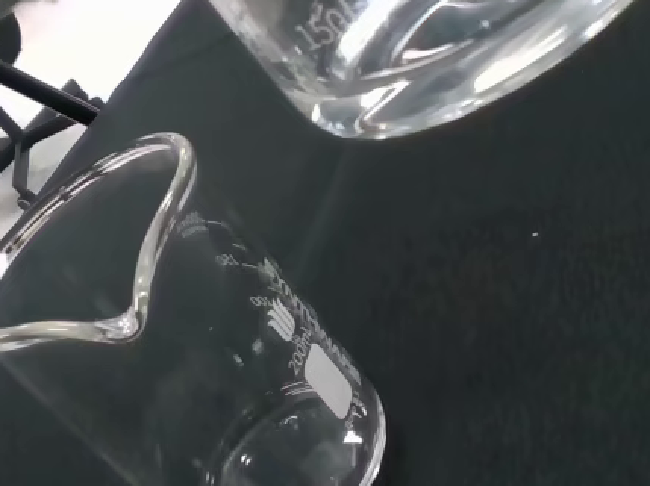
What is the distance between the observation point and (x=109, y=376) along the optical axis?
0.200 m

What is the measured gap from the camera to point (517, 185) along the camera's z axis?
30.0 cm

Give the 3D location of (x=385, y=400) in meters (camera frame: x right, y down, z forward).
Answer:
(0.017, 0.044, 0.264)

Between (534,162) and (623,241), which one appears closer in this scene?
(623,241)

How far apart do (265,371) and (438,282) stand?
0.083m

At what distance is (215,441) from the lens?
0.226 metres

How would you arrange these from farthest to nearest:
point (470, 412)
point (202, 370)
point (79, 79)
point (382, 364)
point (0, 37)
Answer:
point (79, 79), point (0, 37), point (382, 364), point (470, 412), point (202, 370)

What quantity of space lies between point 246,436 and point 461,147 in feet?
0.487

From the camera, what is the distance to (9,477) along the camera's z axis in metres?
0.341

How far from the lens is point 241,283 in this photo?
217 millimetres

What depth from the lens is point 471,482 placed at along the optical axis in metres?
0.229

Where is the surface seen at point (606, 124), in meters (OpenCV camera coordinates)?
(0.088, -0.037, 0.297)

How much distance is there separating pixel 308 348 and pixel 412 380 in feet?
0.155

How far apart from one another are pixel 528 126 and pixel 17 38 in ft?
7.845

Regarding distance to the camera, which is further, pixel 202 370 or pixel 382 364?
pixel 382 364

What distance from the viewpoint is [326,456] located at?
9.49 inches

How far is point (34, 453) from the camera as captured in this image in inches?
13.52

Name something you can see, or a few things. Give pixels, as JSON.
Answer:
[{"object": "free beaker", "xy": [184, 368]}]
